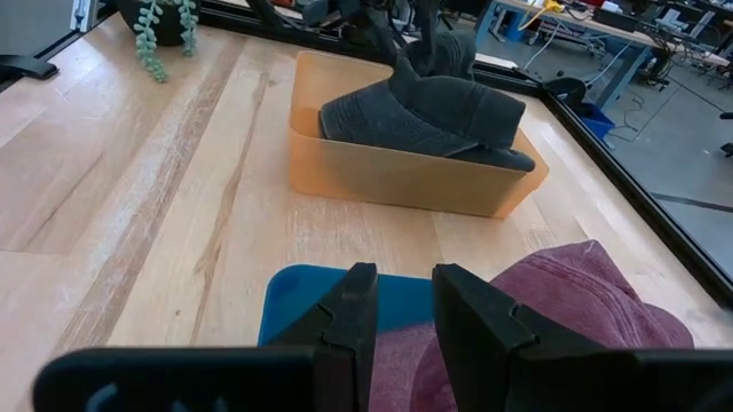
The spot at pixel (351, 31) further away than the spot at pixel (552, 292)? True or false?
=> true
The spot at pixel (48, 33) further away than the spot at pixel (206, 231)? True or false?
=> true
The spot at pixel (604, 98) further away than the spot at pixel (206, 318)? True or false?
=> true
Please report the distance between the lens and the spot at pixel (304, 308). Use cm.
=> 21.1 centimeters
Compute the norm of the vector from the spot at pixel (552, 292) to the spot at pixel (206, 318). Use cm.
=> 20.4 centimeters
